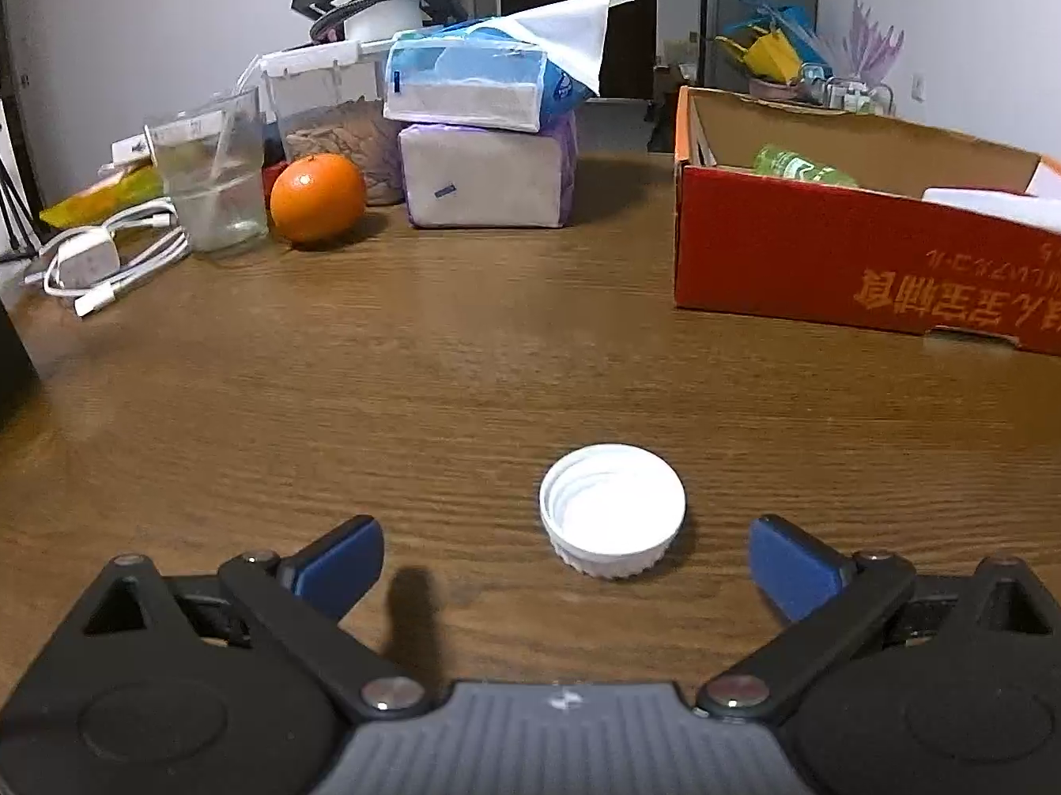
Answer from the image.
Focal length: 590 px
For this image, determine the depth of the white bottle cap at pixel x=612, y=502. No need to be exact.
159 millimeters.
For this image, determine the depth of the green bottle. No need to be exact.
390 millimeters.
For this image, determine the depth of the cardboard box. No need to be exact.
242 millimeters.
How wide is the white bottle cap at pixel x=612, y=502, so I know how far to open the claw? No need to be exact.
39 millimeters.
